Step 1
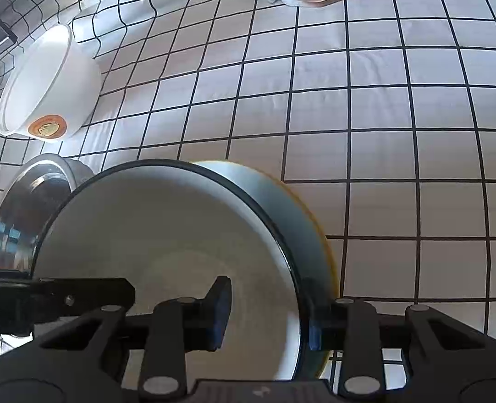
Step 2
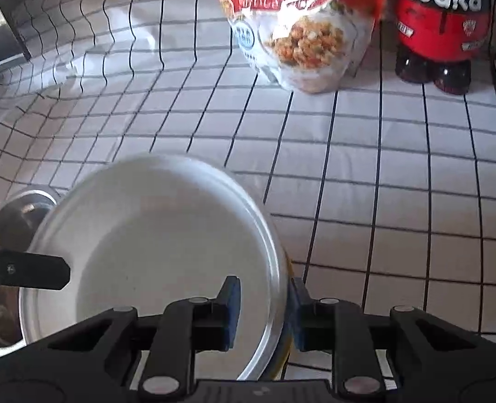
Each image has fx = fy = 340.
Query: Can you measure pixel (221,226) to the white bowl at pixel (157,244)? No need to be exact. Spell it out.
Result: Thirty-nine millimetres
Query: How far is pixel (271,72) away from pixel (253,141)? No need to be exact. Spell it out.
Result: Eighty-four millimetres
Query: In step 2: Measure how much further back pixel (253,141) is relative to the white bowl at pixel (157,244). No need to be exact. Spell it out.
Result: One hundred sixty-eight millimetres
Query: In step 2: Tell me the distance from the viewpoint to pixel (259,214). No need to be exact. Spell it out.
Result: One hundred forty-six millimetres
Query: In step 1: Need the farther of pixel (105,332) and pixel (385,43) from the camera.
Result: Pixel (385,43)
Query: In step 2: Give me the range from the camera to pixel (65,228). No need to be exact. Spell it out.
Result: One hundred seventy-two millimetres
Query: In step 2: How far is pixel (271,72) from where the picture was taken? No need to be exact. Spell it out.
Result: Three hundred fifty-four millimetres
